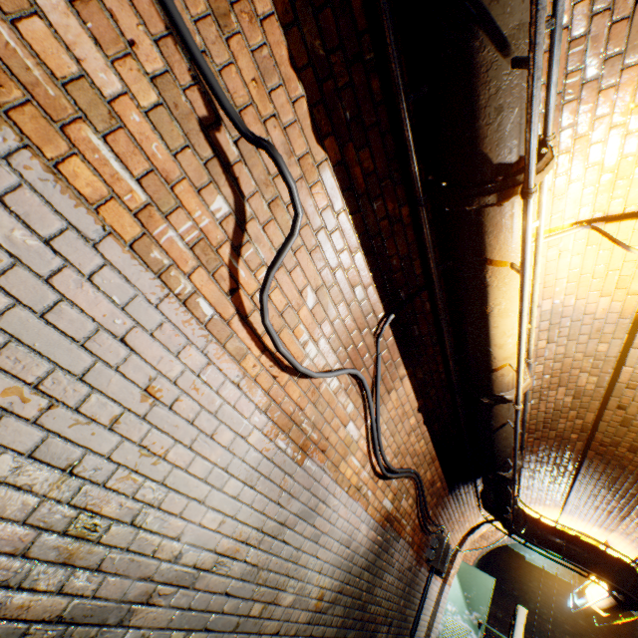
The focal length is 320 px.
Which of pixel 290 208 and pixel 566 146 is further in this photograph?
pixel 566 146

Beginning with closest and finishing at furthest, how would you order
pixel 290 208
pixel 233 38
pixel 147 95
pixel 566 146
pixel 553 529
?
pixel 147 95 < pixel 233 38 < pixel 290 208 < pixel 566 146 < pixel 553 529

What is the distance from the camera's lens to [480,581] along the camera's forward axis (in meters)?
8.12

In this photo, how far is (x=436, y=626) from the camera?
6855mm

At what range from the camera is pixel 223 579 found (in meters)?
1.90

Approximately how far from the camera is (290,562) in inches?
95.3

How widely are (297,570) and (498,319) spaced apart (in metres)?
2.45

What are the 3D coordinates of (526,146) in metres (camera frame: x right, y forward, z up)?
(0.86, 1.32, 0.71)

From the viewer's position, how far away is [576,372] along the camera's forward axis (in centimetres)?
376

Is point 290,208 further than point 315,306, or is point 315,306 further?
point 315,306

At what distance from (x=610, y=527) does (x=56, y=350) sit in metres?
9.37

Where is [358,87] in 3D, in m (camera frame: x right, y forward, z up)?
(0.21, 1.67, 1.22)

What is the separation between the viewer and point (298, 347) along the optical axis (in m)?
2.05

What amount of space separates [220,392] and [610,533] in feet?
30.8

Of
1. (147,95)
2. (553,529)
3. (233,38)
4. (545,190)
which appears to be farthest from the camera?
(553,529)

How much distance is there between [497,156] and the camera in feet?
4.78

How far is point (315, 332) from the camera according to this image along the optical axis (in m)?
2.13

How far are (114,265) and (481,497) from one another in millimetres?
6261

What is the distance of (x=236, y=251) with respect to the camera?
1.57 metres

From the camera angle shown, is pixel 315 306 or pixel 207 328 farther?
pixel 315 306

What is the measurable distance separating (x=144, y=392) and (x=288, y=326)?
0.85 metres

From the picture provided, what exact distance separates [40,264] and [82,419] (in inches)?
22.6

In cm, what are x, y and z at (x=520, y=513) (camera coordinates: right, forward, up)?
(367, 580, -354)
